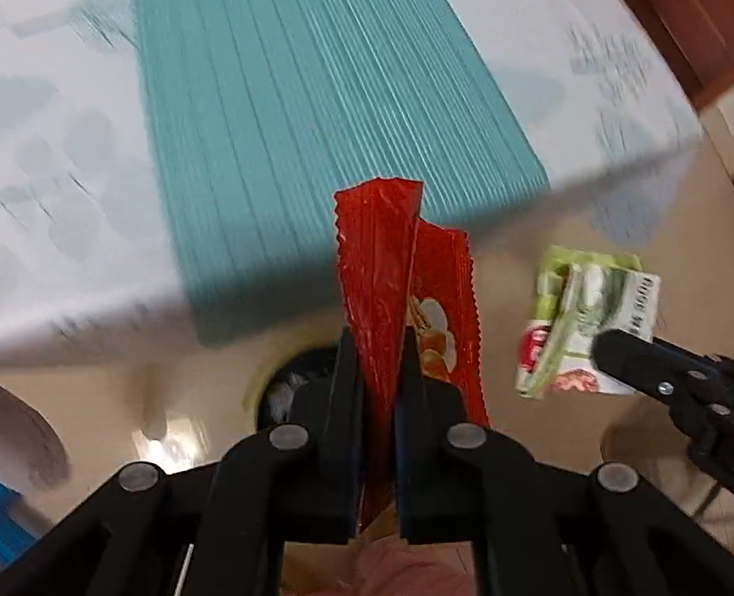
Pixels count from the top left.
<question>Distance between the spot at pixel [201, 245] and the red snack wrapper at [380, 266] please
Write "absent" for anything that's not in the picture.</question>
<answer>about 144 mm</answer>
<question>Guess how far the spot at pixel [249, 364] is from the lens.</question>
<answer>about 876 mm</answer>
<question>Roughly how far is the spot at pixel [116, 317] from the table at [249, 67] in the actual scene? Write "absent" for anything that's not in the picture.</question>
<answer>about 160 mm</answer>
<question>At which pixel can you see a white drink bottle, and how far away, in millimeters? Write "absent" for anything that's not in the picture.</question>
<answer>absent</answer>
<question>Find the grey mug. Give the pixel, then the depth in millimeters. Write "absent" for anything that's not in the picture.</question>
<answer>absent</answer>
